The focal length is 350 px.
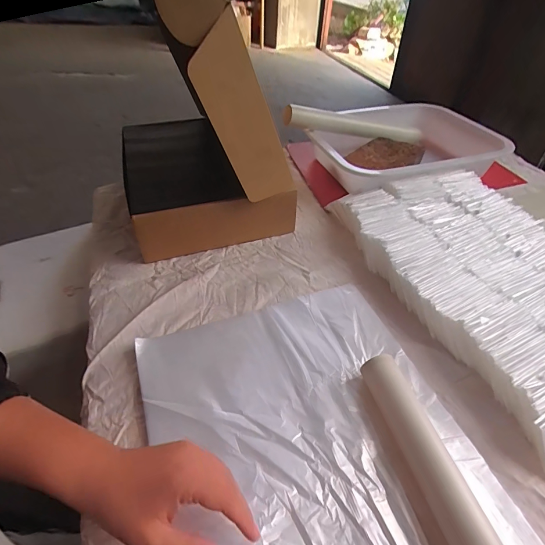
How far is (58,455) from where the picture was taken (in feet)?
0.864

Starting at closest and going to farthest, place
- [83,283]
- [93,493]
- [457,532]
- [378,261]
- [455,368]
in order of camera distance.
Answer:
[93,493], [457,532], [455,368], [378,261], [83,283]

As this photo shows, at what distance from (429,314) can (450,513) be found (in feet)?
0.710

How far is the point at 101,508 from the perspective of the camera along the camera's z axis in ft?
0.821

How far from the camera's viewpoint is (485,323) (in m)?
0.421

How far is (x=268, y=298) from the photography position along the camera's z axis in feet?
1.663

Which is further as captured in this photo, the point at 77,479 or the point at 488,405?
the point at 488,405

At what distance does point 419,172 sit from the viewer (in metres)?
0.635

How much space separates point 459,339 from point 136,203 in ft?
1.842

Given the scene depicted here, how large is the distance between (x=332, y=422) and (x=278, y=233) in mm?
324

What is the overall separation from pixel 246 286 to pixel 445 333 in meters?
0.273

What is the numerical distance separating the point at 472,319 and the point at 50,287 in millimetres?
742

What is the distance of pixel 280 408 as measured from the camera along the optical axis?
38.6 centimetres

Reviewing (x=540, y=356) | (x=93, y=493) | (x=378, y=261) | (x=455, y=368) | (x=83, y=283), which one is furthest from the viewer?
(x=83, y=283)

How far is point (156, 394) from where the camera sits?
0.388 meters

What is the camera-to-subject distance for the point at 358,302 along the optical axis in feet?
1.616

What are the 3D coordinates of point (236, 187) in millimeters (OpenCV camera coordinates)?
(-70, -165, 687)

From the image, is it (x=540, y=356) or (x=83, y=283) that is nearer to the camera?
(x=540, y=356)

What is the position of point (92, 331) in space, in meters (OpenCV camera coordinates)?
(-0.243, 0.079, 0.477)

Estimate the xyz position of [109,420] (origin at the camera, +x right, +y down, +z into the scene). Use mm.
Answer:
(-178, 161, 386)

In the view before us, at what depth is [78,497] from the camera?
0.254 meters

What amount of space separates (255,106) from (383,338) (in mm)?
455
